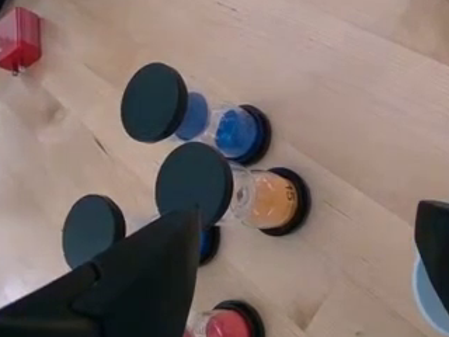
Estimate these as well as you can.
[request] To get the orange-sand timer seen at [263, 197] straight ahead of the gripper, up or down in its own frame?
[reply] Down.
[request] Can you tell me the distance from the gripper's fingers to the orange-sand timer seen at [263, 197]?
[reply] 16.5 cm.
